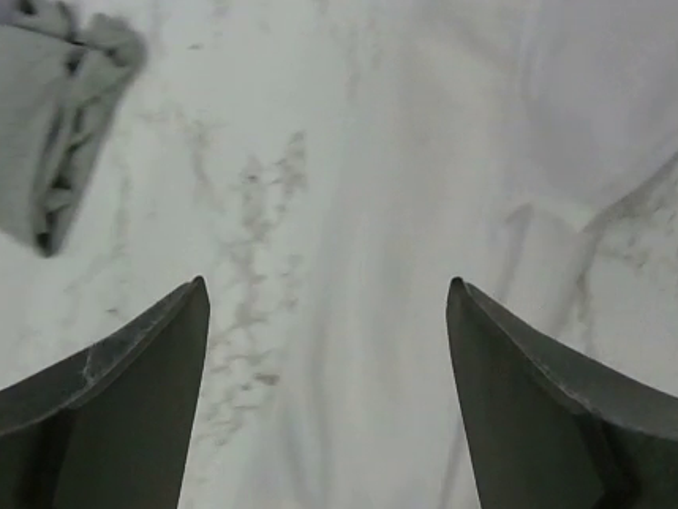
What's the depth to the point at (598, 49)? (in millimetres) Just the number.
354
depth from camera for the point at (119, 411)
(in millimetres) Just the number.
90
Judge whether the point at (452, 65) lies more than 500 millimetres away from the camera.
nope
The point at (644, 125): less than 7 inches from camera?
nope
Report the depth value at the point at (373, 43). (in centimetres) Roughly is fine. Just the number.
44
